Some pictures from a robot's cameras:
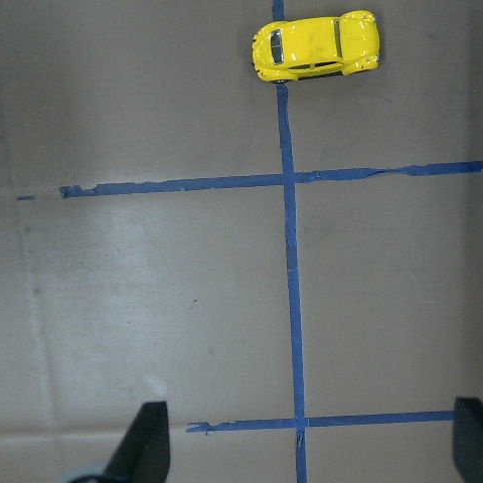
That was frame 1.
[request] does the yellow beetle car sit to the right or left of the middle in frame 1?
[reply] right
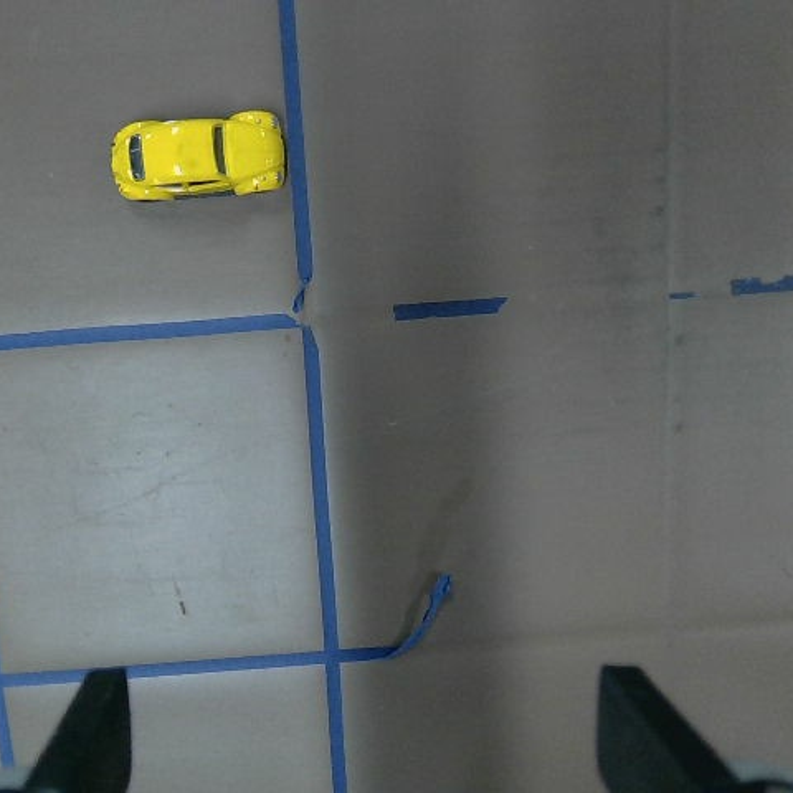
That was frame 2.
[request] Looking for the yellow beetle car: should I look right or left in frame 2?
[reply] left
